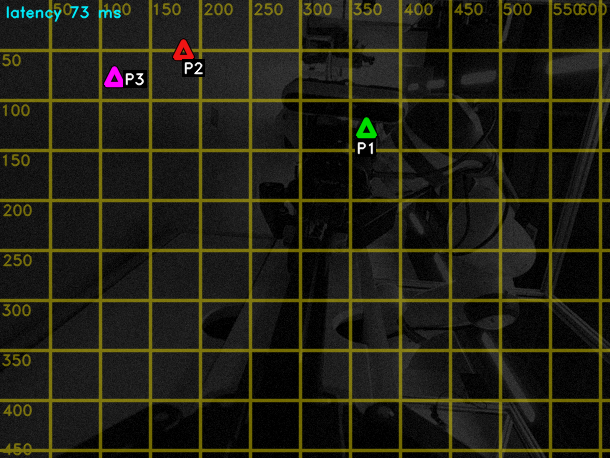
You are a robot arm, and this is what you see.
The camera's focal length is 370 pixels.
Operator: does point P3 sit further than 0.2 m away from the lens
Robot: yes
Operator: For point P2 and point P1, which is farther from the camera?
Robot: point P2
